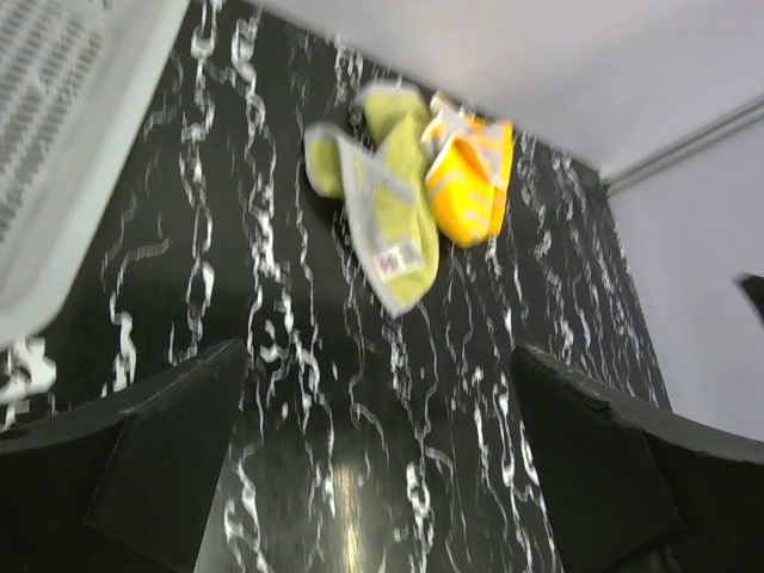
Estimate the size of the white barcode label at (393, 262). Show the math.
Actual span: about 5.0 cm
Endpoints: (377, 271), (419, 250)
Span in pixels = sqrt((419 - 377)^2 + (271 - 250)^2) = 47 px
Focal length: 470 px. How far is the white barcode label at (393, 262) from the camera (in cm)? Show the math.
Distance = focal length * actual span / span in pixels = 470 * 5.0 / 47 = 50.0 cm
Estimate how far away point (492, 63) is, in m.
0.64
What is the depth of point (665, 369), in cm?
79.7
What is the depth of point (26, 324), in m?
0.21
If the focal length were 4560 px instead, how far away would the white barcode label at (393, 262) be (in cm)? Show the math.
Distance = focal length * actual span / span in pixels = 4560 * 5.0 / 47 = 485.1 cm
